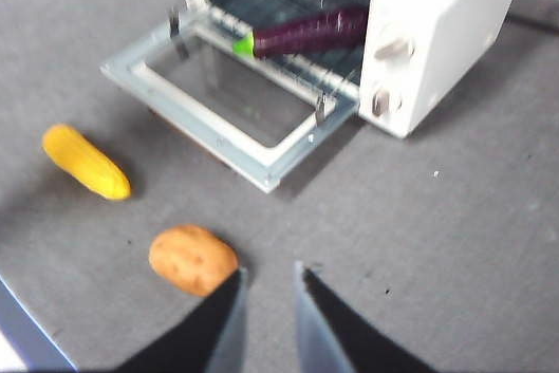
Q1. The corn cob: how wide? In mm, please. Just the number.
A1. 41

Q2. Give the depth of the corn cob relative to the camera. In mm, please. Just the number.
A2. 534

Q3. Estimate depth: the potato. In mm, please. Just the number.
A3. 448

